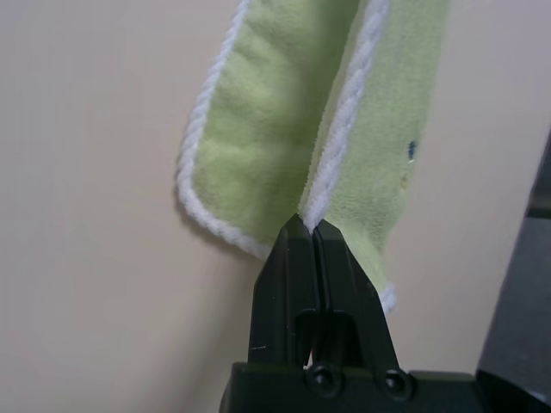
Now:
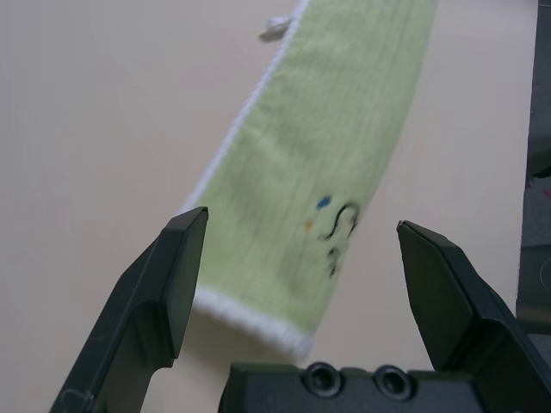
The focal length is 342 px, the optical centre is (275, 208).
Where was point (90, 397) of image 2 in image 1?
on the gripper
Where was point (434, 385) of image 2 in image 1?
on the gripper
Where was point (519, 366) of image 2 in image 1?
on the gripper
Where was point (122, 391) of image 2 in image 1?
on the gripper
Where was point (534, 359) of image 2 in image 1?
on the gripper
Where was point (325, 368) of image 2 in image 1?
on the gripper
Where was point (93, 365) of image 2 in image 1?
on the gripper
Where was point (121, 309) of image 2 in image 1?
on the gripper
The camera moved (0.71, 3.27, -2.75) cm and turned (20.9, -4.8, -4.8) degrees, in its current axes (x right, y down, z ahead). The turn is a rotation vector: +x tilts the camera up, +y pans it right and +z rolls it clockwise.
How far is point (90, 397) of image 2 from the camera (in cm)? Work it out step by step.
Same point in image 1: it moves with the camera, so can't triangulate
Depth by eye ≈ 5.8 cm
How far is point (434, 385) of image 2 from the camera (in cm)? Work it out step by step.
Same point in image 1: it moves with the camera, so can't triangulate
Depth by eye ≈ 6.1 cm
